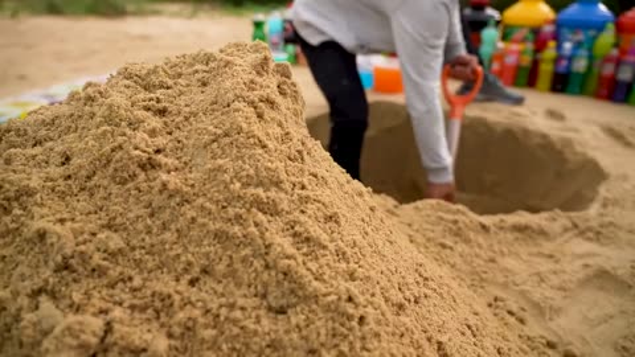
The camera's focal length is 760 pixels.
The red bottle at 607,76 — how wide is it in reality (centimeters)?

6.2 centimeters

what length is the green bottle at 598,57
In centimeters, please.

30.3 centimeters

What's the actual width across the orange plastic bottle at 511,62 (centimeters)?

6.7 centimeters

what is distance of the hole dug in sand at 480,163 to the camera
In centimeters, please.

274.1 centimeters

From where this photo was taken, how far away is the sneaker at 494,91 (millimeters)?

3024 millimeters

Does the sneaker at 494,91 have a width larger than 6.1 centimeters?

Yes

